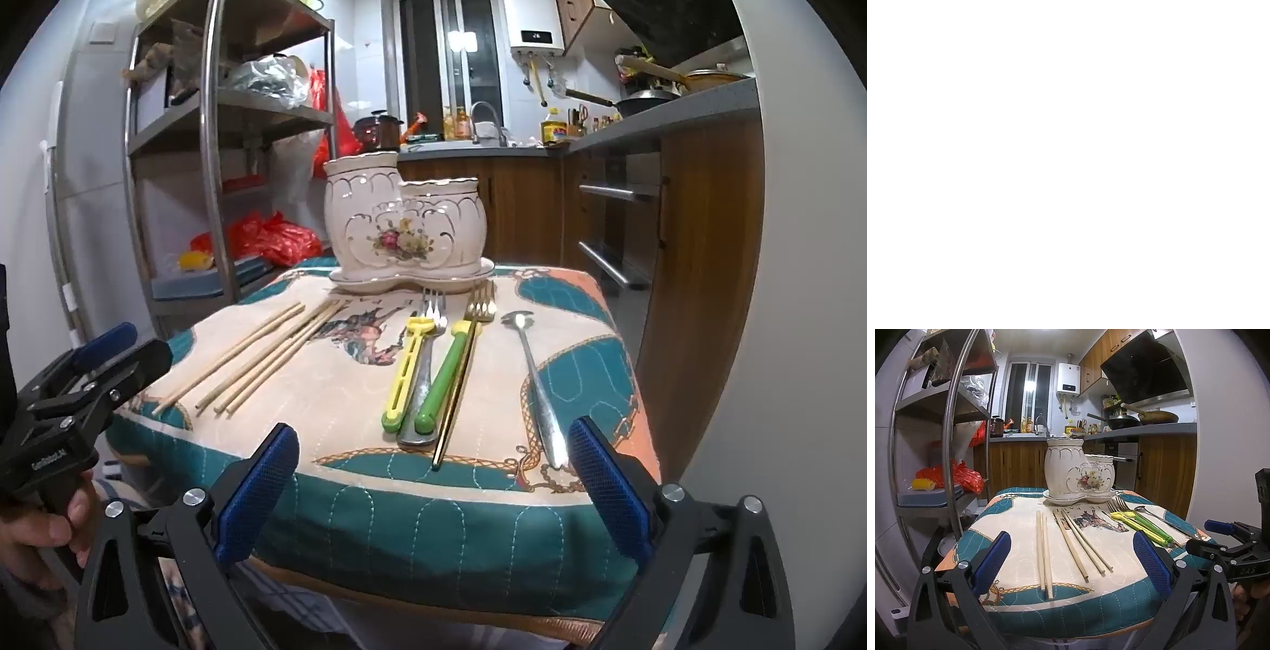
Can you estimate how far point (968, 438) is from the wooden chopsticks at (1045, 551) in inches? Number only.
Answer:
41.9
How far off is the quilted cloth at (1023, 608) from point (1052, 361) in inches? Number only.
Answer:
115.3
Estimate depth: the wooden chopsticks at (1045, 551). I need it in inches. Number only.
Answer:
7.1
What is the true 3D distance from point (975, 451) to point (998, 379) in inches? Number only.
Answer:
47.4
